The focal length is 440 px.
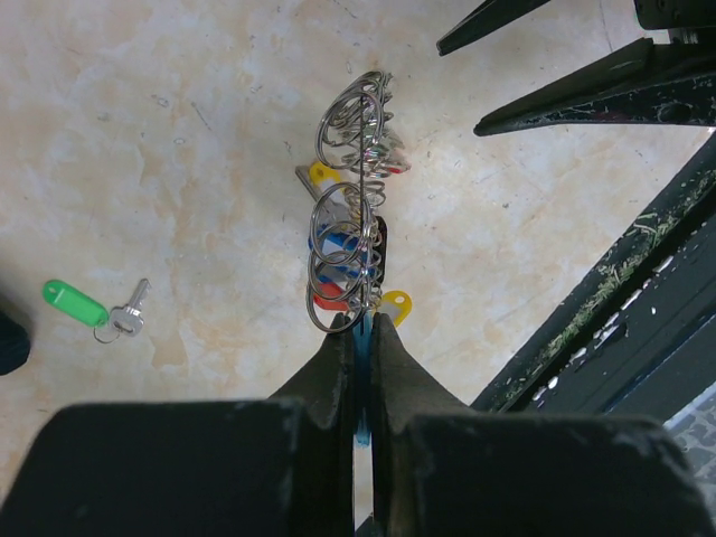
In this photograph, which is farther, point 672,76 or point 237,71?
point 237,71

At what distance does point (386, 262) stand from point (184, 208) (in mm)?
144

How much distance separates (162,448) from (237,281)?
29.7 centimetres

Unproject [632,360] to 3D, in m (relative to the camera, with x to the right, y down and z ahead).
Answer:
(0.218, 0.074, 0.351)

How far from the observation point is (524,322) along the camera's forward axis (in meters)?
0.338

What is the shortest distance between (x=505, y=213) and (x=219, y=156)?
0.633ft

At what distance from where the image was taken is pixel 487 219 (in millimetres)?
301

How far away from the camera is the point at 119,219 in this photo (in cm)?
29.7

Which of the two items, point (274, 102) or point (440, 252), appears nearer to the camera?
point (274, 102)

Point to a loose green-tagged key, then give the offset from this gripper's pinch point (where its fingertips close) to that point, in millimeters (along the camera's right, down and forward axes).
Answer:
(76, 304), offset (-215, 7, 173)

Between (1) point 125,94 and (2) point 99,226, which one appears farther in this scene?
(2) point 99,226

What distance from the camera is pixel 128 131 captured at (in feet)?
0.891

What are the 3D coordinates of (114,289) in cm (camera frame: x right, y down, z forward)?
(-18.4, 1.5, 32.0)

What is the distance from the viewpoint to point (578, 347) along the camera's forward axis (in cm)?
35.2

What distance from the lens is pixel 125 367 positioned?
352mm

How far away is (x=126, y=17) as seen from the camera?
24.4 centimetres

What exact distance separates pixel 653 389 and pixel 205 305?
1.209 feet

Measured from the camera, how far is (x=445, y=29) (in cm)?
24.9
